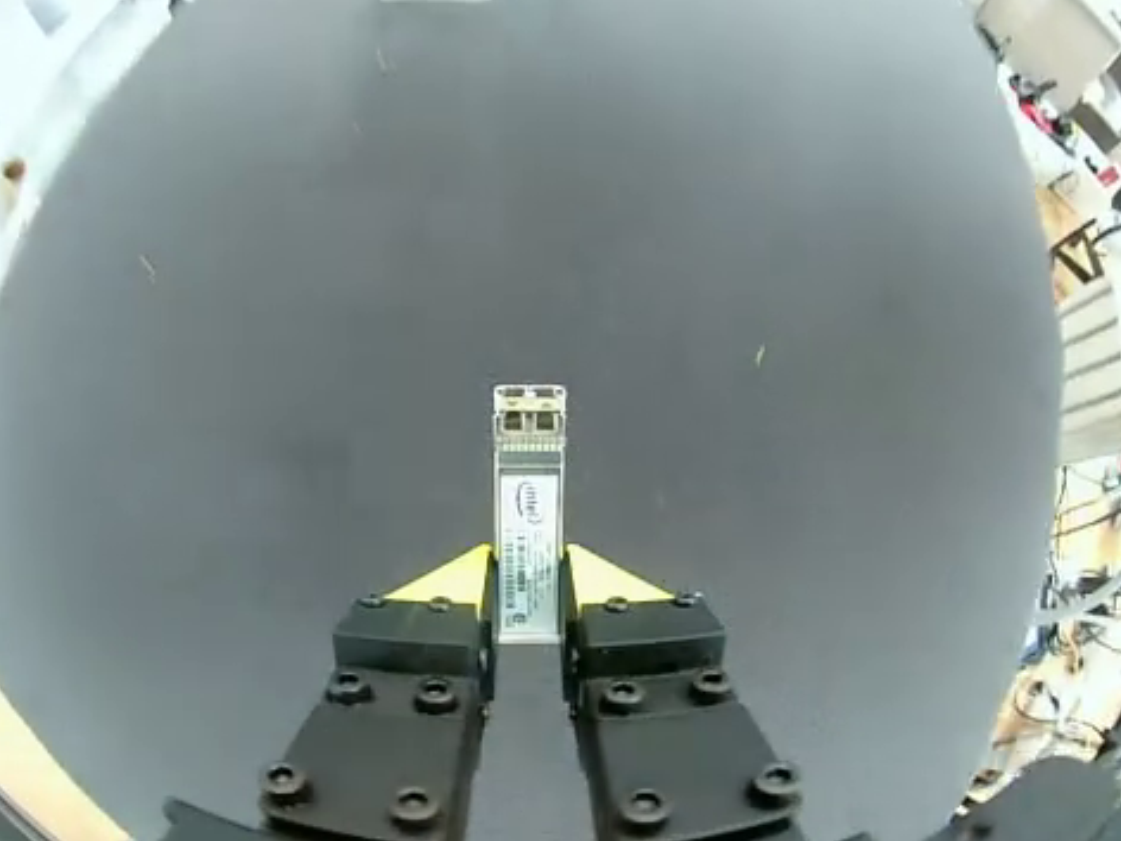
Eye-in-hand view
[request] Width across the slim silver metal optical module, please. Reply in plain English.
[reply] The slim silver metal optical module has a width of 1.4 cm.
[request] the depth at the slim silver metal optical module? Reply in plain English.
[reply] The estimated depth of the slim silver metal optical module from the camera is 10.4 cm.
